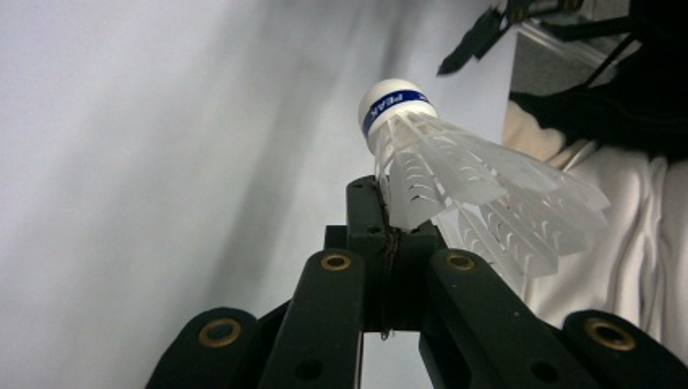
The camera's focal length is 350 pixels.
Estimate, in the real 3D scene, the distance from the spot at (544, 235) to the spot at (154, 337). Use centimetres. Around 18.7 centimetres
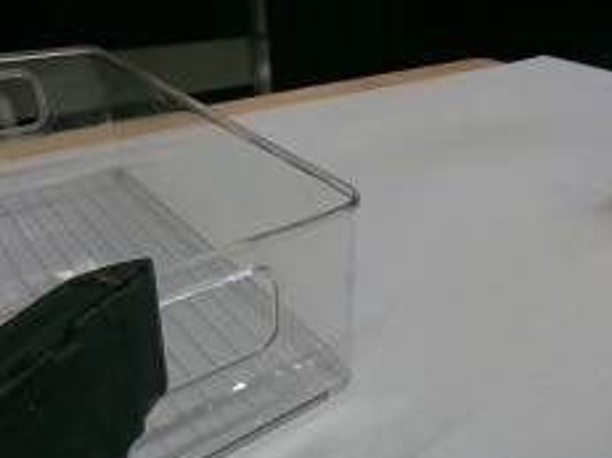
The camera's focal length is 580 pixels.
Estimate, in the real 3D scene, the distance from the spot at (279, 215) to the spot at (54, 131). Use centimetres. Around 22.3 centimetres
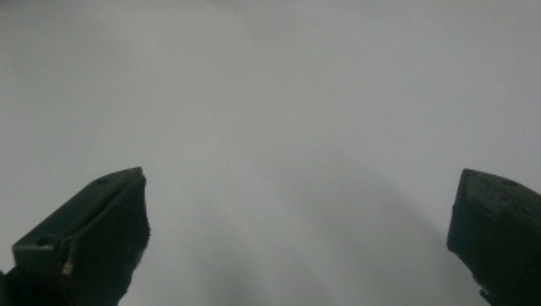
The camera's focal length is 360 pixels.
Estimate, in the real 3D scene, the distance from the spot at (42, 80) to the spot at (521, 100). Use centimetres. Around 29.6 centimetres
